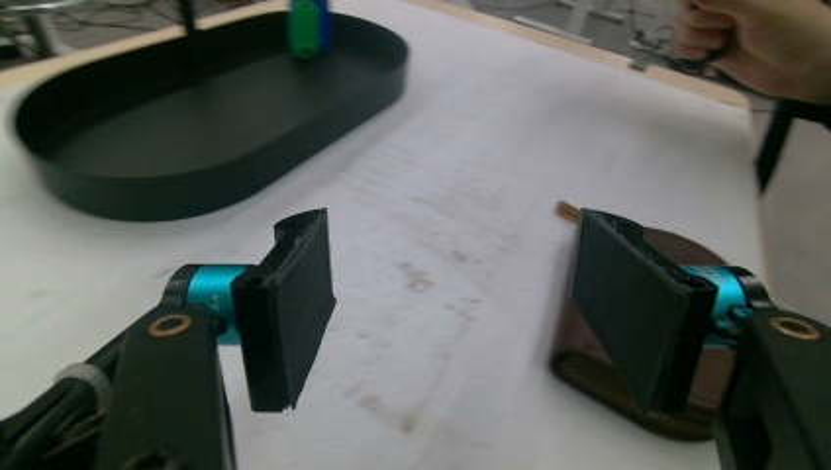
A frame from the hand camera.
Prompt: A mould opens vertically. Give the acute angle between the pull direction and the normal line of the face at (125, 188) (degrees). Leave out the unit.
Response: 90

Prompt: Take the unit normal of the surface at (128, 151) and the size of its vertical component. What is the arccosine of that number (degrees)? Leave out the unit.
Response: 1

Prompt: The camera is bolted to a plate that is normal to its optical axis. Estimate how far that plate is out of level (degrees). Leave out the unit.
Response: 46

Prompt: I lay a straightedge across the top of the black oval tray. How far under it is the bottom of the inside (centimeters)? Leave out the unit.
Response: 2.7

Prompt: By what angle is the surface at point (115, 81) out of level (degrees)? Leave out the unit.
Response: 79

